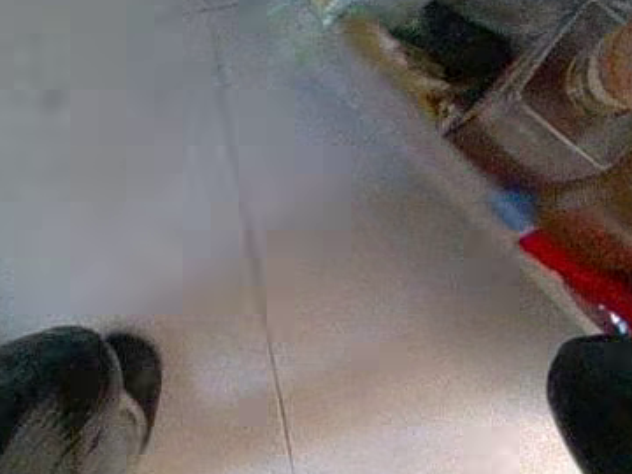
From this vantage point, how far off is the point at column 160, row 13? about 24.5 in
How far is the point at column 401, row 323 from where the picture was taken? about 25.0 in
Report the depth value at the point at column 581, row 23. about 12.8 in
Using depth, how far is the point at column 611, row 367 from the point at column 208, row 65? about 22.8 in
